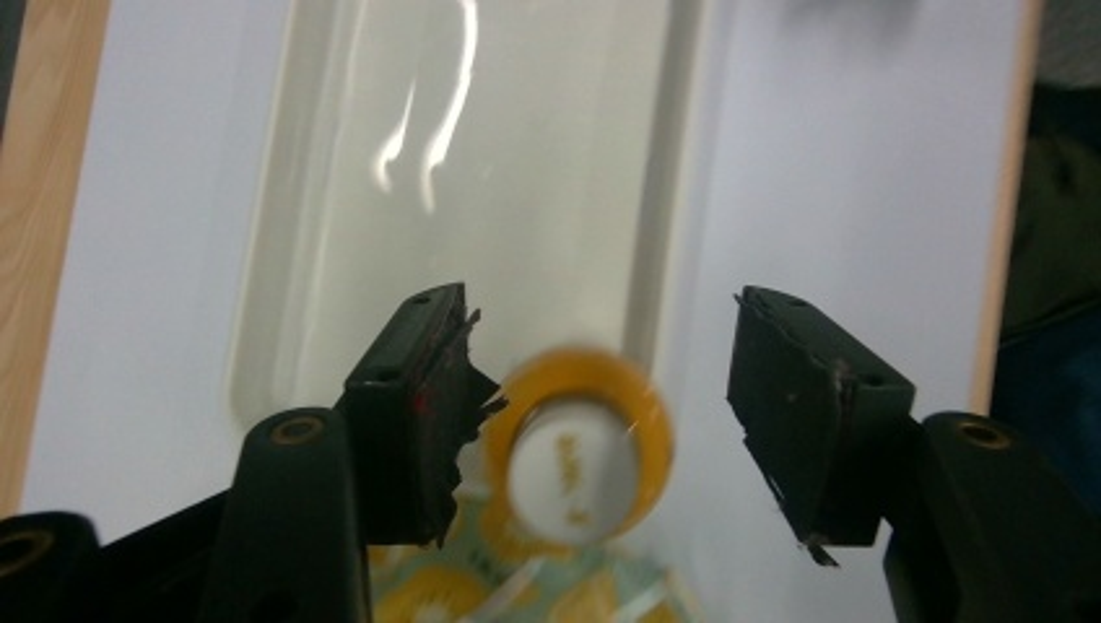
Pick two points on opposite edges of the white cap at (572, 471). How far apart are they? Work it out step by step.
Real size ≈ 2.9 cm
Opposite edges: (510, 471), (637, 471)
Size in pixels = 637 - 510 = 127 px
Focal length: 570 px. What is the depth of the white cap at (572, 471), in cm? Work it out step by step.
Depth = focal length * real size / size in pixels = 570 * 2.9 / 127 = 13.0 cm
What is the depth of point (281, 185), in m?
0.29
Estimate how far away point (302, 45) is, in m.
0.31
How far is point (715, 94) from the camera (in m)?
0.29
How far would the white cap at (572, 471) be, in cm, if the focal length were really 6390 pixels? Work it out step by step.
Depth = focal length * real size / size in pixels = 6390 * 2.9 / 127 = 145.9 cm
